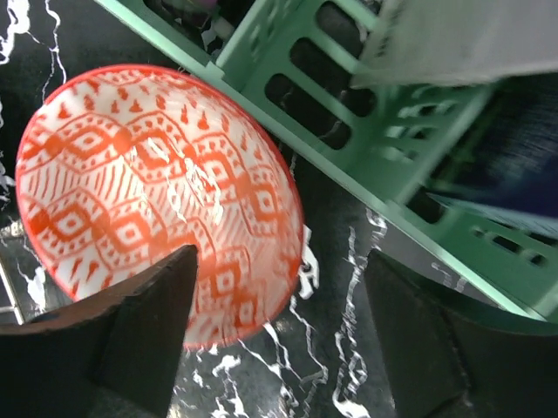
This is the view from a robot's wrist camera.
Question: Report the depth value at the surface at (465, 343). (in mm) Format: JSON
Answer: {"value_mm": 68}

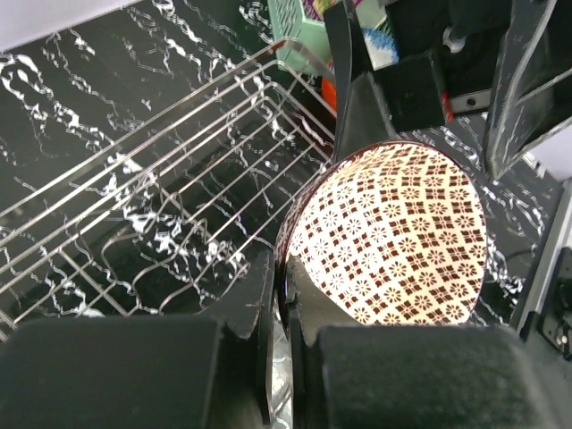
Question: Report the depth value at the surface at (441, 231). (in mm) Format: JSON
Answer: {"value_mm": 186}

